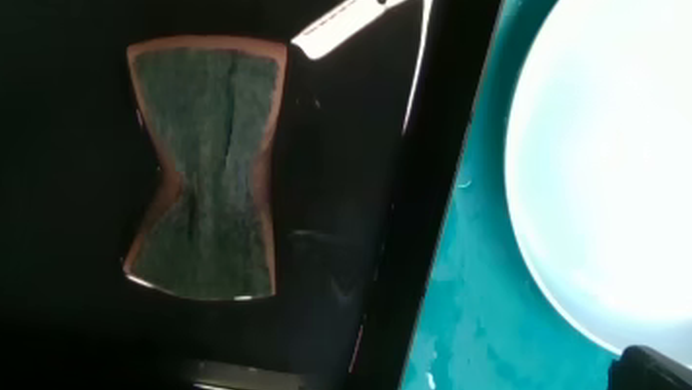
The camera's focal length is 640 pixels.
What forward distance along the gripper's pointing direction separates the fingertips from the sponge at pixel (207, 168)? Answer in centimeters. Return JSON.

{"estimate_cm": 12.1}

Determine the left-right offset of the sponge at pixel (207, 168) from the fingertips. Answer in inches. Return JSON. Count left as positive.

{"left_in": 1.3}

